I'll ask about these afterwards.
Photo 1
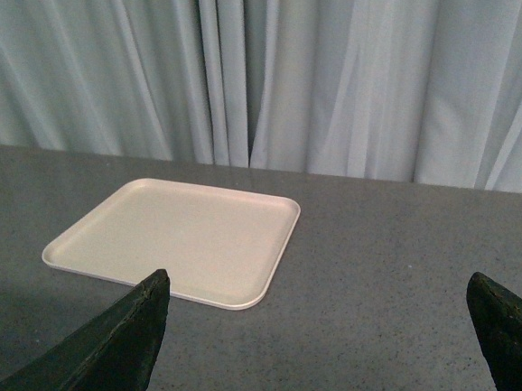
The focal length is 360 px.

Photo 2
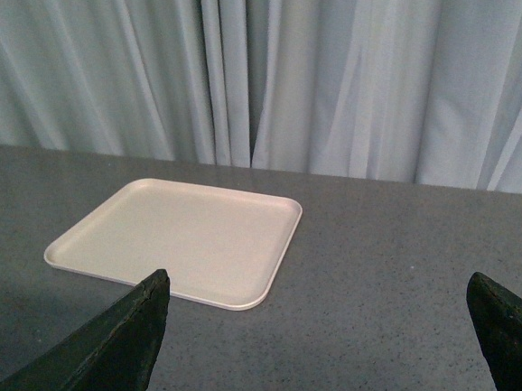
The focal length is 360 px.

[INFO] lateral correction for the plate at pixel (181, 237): Left
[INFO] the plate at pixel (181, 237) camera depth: 0.505 meters
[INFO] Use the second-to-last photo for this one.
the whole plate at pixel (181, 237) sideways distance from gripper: 0.162 meters left
